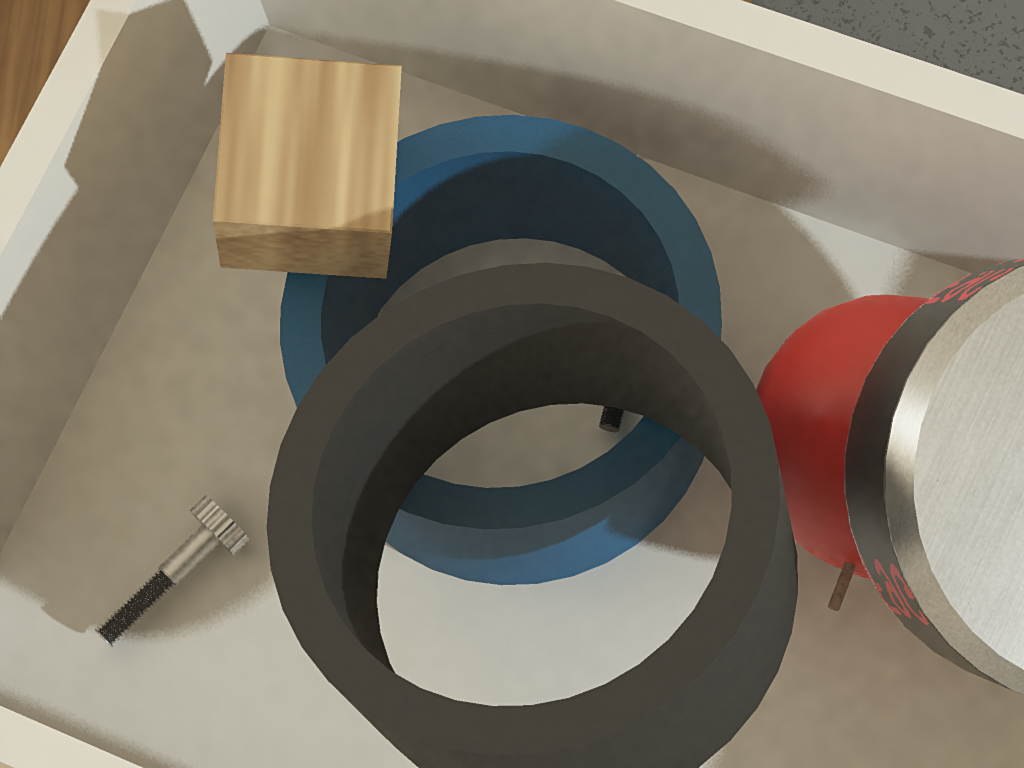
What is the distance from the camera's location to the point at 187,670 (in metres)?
0.47

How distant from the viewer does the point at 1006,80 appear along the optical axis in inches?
20.07

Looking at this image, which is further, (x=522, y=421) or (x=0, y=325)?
(x=522, y=421)

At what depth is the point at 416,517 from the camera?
16.92 inches

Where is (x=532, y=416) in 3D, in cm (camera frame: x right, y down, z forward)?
(0.5, 0.8, 48.4)

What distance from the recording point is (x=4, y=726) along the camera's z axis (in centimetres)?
39.5

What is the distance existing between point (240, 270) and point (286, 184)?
90 millimetres

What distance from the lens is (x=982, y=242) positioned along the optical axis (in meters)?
0.47

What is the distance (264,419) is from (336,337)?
36mm

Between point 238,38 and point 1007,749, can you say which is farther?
point 238,38

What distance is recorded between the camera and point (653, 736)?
0.36 meters

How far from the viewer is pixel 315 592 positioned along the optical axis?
37.2 cm

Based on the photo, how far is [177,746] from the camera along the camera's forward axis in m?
0.47

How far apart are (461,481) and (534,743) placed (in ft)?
0.44

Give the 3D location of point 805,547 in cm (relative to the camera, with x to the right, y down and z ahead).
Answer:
(6.2, 3.5, 44.3)

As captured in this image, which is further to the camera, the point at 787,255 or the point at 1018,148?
the point at 787,255

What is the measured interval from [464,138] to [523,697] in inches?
4.87

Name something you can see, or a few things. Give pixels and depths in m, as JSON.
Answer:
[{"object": "cube", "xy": [306, 165], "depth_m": 0.415}]
